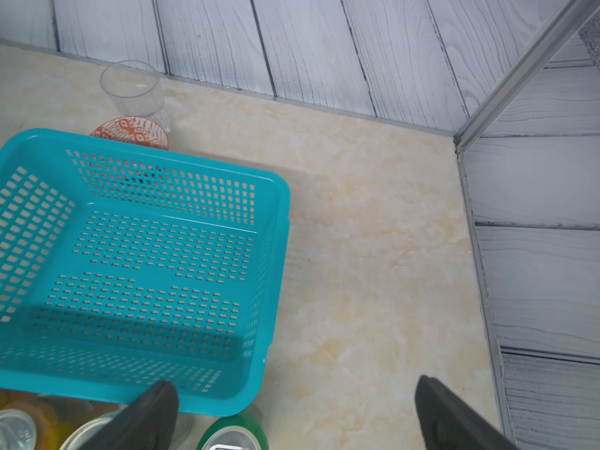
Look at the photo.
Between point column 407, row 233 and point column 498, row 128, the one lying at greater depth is point column 498, row 128.
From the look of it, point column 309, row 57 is twenty inches from the camera.
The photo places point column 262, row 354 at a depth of ten inches.
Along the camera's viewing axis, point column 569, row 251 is sixteen inches out.
